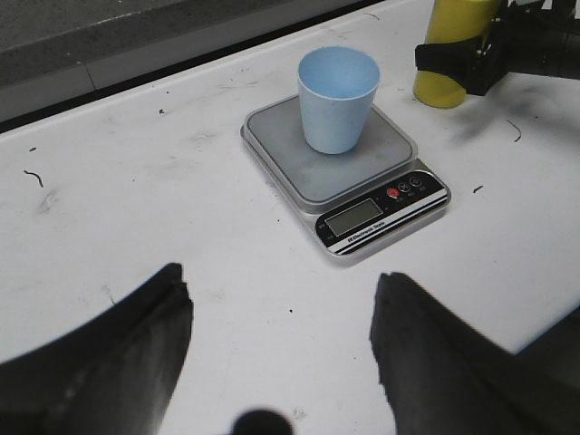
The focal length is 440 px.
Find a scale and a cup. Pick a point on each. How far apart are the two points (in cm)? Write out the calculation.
Scale: pixel (363, 198), depth ≈ 43.6 cm
Cup: pixel (339, 77), depth ≈ 43.9 cm
Difference across the image ≈ 12.2 cm
Depth difference = 43.9 - 43.6 = 0.3 cm
Distance = √(difference across the image² + depth difference²) = √(12.2² + 0.3²) = 12.2 cm
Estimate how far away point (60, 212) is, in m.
0.451
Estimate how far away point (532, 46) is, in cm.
43.0
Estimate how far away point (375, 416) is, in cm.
33.7
